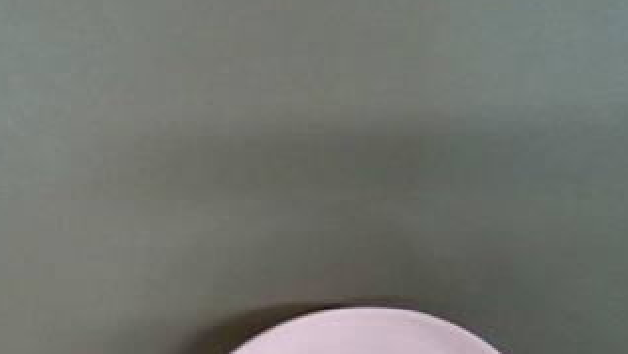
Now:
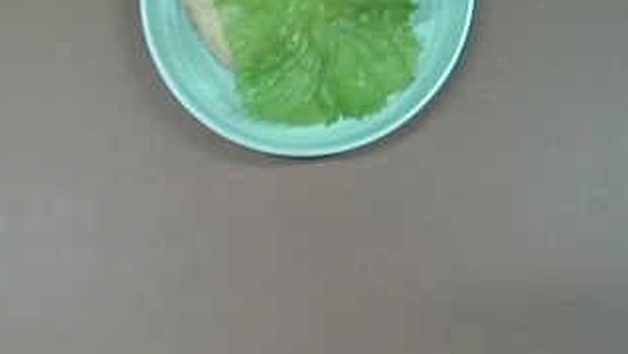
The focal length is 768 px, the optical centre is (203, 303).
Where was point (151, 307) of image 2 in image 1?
[242, 163]
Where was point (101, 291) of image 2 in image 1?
[174, 138]
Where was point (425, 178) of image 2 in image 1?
[619, 4]
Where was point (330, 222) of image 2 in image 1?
[492, 57]
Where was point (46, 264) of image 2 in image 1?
[94, 94]
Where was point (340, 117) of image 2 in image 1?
out of view
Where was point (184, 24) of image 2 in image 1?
out of view
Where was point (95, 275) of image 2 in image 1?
[166, 115]
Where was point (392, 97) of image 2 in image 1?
out of view
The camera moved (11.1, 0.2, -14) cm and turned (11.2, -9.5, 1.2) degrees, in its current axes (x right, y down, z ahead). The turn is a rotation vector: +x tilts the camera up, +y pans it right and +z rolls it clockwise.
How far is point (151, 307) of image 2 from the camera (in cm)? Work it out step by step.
Same point in image 1: (242, 163)
Lens distortion: small
Corrected for the turn = (242, 163) rotated by (-11.2, 9.5, -1.2) degrees = (369, 311)
Disparity in x = 369 - 151 = 218 px
Pixels from centre = 369 - 203 = 166 px
Depth = (focal length * move right - pixels from centre * move ahead) / disparity = (768 * 11.1 - 166 * (-14)) / 218 = (8524.8 - (-2324)) / 218 = 10848.8 / 218 = 49.8 cm
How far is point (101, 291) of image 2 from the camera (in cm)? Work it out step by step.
Same point in image 1: (174, 138)
Lens distortion: small
Corrected for the turn = (174, 138) rotated by (-11.2, 9.5, -1.2) degrees = (300, 290)
Disparity in x = 300 - 101 = 199 px
Pixels from centre = 300 - 203 = 97 px
Depth = (focal length * move right - pixels from centre * move ahead) / disparity = (768 * 11.1 - 97 * (-14)) / 199 = (8524.8 - (-1358)) / 199 = 9882.8 / 199 = 49.7 cm
